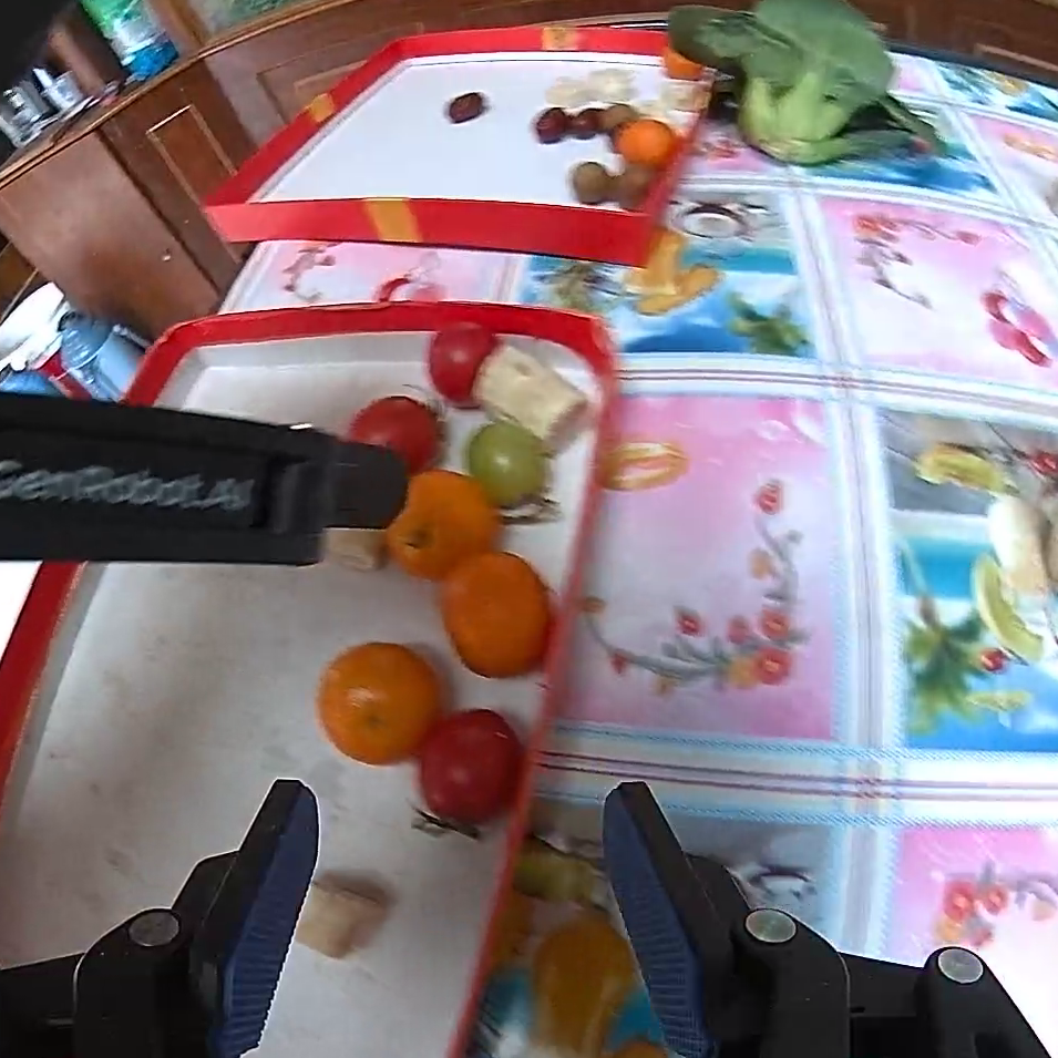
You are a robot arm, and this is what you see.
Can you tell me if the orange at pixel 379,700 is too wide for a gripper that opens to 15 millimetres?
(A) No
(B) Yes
B
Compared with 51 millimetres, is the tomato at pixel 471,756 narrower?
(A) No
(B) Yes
B
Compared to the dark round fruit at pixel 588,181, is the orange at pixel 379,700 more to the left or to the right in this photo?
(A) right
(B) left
B
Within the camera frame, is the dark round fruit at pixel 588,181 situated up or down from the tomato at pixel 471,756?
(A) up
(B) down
A
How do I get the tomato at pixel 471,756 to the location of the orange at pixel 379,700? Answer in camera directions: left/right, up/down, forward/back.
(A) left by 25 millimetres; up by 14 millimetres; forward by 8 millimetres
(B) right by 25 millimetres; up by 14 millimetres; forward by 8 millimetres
A
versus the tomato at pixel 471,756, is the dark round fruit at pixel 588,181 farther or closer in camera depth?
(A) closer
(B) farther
B
